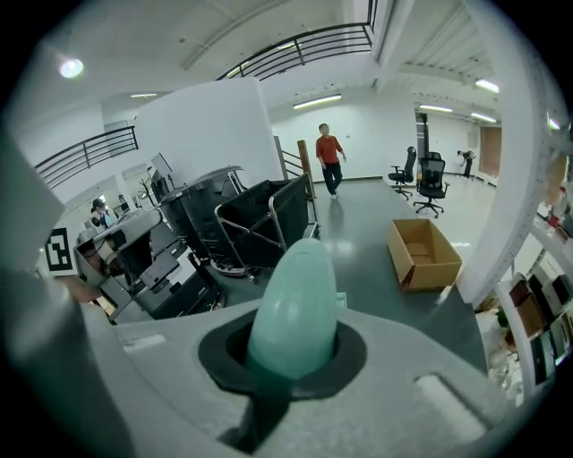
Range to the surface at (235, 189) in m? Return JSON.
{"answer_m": 1.18}
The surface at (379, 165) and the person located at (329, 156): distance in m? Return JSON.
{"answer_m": 1.86}
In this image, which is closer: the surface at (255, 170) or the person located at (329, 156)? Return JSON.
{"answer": "surface at (255, 170)"}
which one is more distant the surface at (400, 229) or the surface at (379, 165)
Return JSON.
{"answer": "surface at (379, 165)"}
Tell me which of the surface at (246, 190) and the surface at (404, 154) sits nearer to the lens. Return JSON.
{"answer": "surface at (246, 190)"}
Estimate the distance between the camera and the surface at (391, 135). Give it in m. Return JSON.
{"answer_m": 2.53}
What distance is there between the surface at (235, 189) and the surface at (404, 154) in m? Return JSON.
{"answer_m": 4.16}
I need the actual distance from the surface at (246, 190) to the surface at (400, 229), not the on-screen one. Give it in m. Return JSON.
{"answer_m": 1.51}
